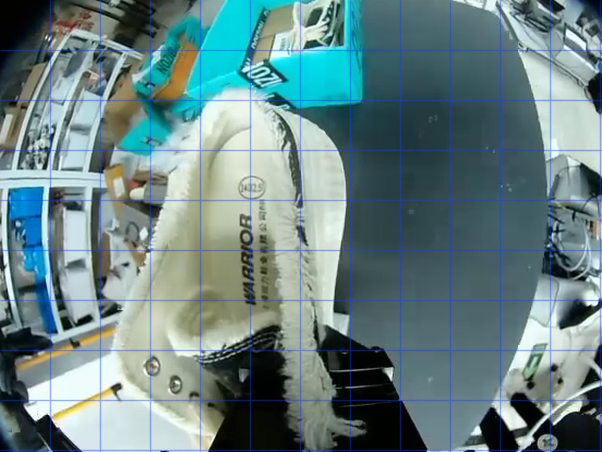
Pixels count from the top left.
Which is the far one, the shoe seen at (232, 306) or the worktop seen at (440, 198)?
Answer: worktop
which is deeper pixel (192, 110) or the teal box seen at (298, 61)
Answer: pixel (192, 110)
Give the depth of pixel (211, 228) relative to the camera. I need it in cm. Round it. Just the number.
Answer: 12
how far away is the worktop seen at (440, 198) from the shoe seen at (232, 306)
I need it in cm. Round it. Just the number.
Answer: 36
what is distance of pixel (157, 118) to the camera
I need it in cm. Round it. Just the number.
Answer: 119
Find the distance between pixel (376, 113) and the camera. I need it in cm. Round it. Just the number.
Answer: 37
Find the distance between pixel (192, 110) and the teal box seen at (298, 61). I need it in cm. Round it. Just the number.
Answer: 140
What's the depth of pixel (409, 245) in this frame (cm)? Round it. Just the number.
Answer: 35
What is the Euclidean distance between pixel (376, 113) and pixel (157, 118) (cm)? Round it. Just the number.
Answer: 145
